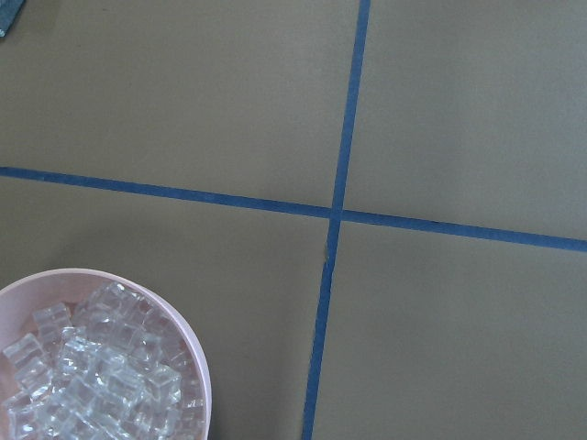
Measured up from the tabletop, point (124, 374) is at 6 centimeters.
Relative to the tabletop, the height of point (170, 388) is 6 centimeters.
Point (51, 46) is 0 centimeters above the tabletop.
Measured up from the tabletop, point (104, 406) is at 6 centimeters.
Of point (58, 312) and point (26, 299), point (26, 299) is higher.
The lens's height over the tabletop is 39 centimeters.
